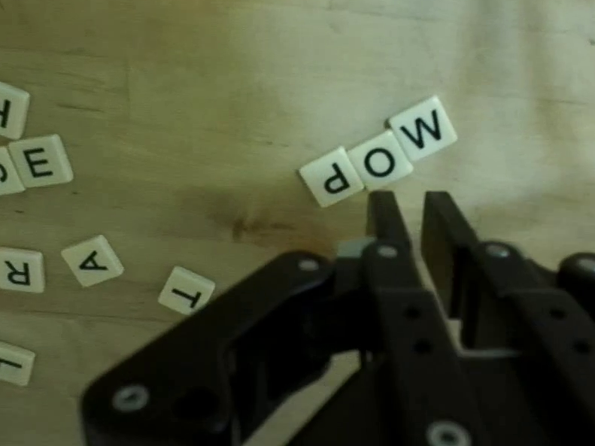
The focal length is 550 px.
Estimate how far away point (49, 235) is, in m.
0.224
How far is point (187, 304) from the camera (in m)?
0.233
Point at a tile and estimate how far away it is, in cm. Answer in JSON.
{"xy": [91, 260], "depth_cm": 22.7}
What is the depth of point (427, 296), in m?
0.103
